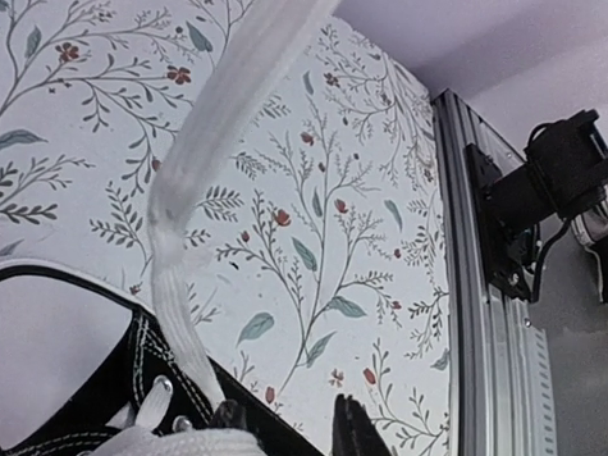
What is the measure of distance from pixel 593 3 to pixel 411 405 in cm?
55.5

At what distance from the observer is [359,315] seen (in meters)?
0.263

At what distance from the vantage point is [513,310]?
1.275ft

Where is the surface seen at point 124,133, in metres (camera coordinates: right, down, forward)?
(-0.097, -0.050, 0.219)

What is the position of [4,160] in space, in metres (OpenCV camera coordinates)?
(-0.139, -0.029, 0.168)

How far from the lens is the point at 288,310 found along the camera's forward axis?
234 mm

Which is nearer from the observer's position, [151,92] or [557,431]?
[151,92]

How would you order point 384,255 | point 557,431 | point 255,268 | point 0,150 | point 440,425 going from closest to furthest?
point 0,150 < point 255,268 < point 440,425 < point 384,255 < point 557,431

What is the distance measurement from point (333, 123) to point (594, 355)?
19.03 inches

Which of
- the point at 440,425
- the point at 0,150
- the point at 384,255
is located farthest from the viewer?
the point at 384,255

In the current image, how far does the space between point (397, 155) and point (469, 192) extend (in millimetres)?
109

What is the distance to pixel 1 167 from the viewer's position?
167 mm

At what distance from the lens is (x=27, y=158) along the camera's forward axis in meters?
0.177

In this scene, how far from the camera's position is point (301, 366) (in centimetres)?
22.2

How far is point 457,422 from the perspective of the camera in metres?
0.273

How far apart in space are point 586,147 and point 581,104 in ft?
0.992

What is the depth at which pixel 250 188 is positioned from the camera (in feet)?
0.846

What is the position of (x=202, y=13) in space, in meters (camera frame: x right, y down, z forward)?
(-0.080, -0.171, 0.313)

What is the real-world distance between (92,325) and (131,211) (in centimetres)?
8.2

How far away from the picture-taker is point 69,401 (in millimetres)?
114

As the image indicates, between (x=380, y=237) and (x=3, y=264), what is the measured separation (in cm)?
24.8

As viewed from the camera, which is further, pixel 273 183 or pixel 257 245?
pixel 273 183

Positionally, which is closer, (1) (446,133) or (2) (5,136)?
(2) (5,136)
